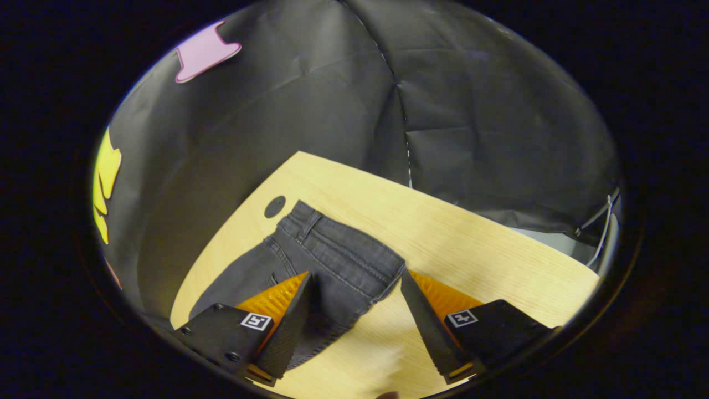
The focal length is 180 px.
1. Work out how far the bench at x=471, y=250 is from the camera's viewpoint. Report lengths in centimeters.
It's 12.4 cm away.
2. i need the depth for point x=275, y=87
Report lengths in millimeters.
I'd estimate 299 mm.
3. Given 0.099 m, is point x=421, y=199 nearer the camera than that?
no
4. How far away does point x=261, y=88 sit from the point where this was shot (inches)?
Around 11.0 in.
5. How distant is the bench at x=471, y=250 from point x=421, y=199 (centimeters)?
They're about 8.1 cm apart.
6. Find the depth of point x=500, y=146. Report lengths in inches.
It's about 18.1 in away.
